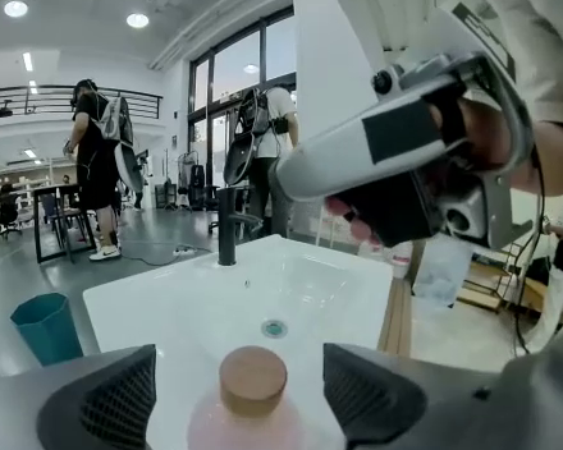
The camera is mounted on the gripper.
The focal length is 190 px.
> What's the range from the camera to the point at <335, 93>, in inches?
105.9 inches
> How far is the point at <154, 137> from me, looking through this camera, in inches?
198.7 inches
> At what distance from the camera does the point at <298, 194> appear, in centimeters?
9.0 centimeters
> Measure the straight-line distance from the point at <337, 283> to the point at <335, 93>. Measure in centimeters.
315.6 centimeters
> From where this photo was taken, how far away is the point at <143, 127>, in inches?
183.3 inches
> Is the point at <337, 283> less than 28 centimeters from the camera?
no
